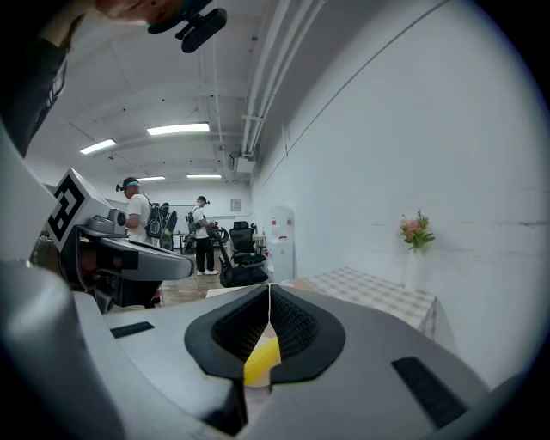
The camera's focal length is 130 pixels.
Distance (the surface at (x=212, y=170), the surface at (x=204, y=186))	686 millimetres
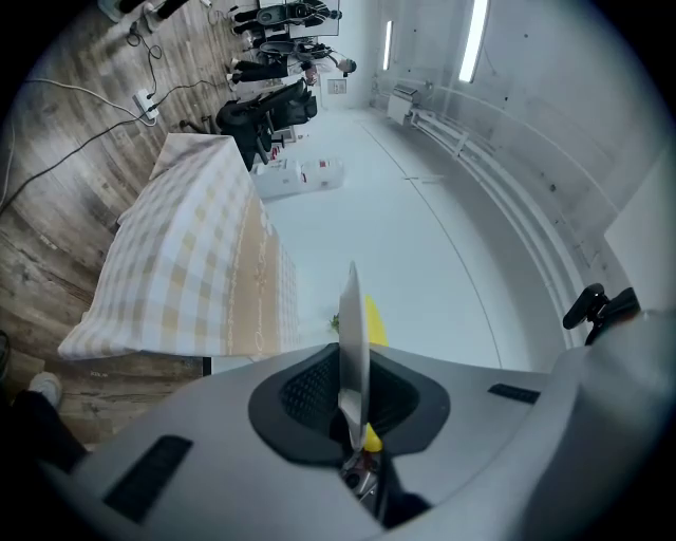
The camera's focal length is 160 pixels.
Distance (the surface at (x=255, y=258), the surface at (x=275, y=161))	1539 millimetres
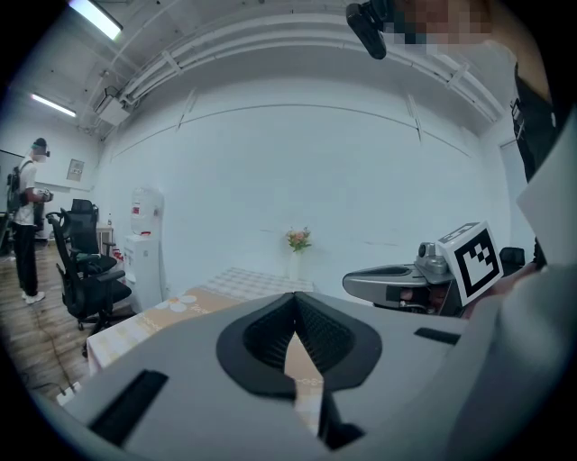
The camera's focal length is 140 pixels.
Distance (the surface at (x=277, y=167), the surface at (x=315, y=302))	984 millimetres
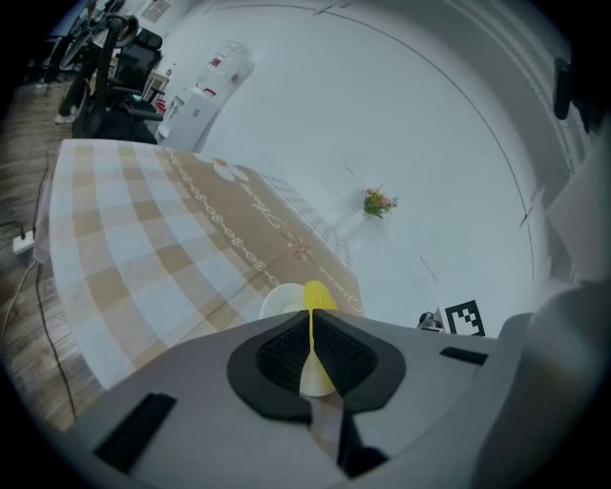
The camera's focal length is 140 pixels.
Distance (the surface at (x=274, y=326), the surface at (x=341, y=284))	337 millimetres
